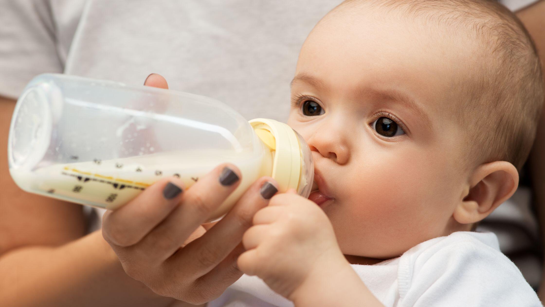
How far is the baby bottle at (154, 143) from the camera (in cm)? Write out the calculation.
Opposite edges: (9, 131), (313, 174)
Real size ≈ 15.3 cm
Size in pixels = √((313 - 9)² + (174 - 131)²) = 307 px
Focal length ≈ 1460 px
Depth = focal length × real size / size in pixels = 1460 × 15.3 / 307 = 72.8 cm
